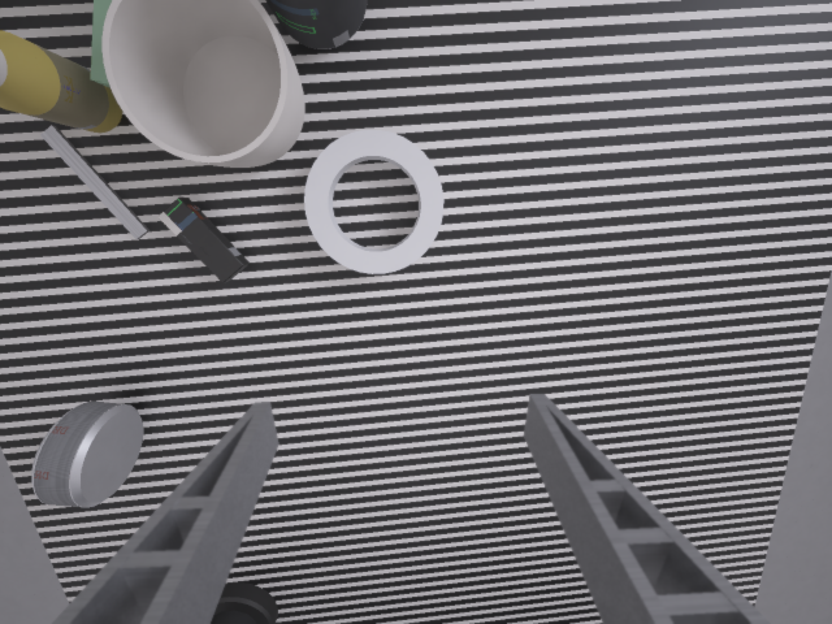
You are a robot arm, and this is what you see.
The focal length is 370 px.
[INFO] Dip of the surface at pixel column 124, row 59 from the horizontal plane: 89°
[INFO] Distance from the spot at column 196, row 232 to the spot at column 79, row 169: 4.1 inches
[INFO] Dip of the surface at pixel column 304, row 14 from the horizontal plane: 90°
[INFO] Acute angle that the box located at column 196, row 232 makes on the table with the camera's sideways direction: 51°
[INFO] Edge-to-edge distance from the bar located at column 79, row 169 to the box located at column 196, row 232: 0.8 inches
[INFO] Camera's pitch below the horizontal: 74°
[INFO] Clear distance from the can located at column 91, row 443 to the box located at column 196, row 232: 5.7 inches
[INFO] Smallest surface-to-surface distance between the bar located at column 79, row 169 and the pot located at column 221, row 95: 3.2 inches
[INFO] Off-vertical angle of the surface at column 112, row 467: 0°
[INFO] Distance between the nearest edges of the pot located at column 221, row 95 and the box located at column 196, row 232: 1.6 inches
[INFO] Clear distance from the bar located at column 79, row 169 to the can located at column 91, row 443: 5.8 inches
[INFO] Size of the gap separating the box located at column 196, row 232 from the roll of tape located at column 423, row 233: 2.7 inches
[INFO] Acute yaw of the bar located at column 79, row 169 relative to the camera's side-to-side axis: 55°
